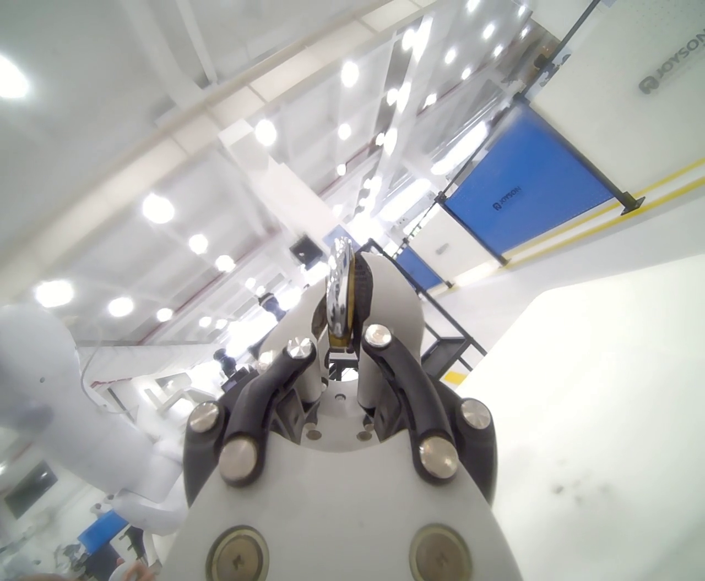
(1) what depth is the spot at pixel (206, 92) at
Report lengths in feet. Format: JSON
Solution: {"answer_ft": 6.4}
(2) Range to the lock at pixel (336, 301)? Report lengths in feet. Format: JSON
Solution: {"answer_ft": 0.4}
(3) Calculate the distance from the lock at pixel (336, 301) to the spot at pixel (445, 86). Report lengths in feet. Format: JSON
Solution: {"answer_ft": 15.7}
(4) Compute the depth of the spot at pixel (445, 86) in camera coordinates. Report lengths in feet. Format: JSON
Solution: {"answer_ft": 12.2}
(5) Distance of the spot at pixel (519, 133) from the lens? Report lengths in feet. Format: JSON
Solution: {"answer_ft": 6.6}
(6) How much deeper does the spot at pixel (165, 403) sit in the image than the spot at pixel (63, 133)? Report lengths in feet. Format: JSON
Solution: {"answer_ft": 7.1}
